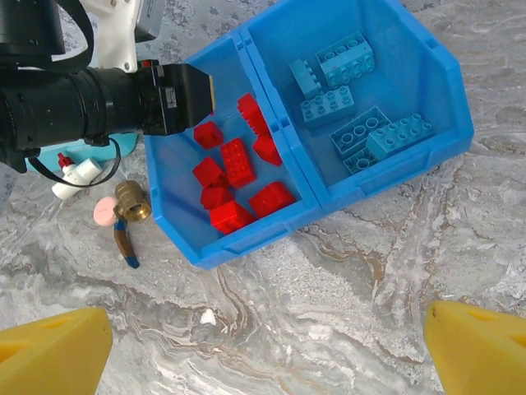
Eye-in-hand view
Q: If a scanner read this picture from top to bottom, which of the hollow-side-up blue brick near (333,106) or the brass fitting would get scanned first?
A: the hollow-side-up blue brick
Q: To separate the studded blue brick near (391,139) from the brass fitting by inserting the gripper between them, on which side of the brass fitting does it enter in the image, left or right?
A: right
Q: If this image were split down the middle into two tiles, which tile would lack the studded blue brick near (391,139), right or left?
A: left
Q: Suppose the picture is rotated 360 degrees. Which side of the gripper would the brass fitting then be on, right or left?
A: left
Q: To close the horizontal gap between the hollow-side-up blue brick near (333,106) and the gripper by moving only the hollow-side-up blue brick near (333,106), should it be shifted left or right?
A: left
